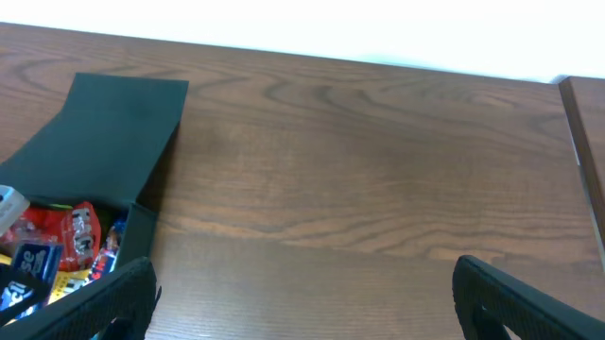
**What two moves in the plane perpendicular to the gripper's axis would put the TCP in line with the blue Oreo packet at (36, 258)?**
27.8 centimeters left; 14.8 centimeters down

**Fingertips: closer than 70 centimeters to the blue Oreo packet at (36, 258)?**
yes

